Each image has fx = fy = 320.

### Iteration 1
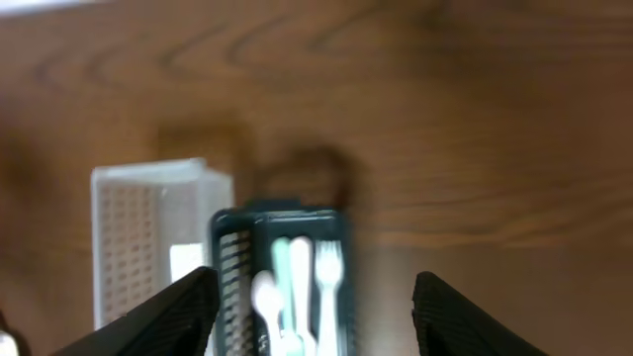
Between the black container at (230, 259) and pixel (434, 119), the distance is 27.0 cm.
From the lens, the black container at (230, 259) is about 32.9 cm away.

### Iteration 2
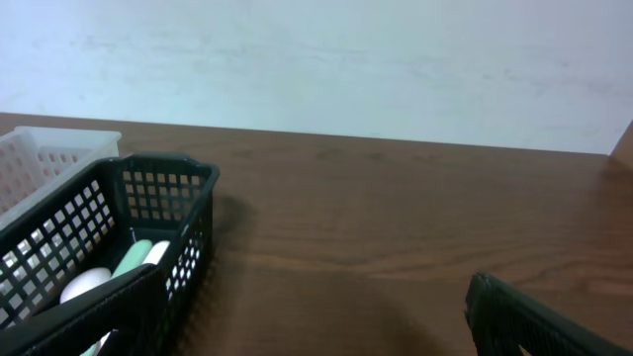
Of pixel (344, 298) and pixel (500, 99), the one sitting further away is pixel (500, 99).
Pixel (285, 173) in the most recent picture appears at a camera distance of 49.3 cm.
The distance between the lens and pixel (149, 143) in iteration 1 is 42.3 cm.
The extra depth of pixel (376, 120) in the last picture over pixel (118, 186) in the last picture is 27.3 cm.
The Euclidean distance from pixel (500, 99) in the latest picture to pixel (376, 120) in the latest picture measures 22.4 cm.
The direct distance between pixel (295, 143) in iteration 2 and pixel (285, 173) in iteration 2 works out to 10.9 cm.
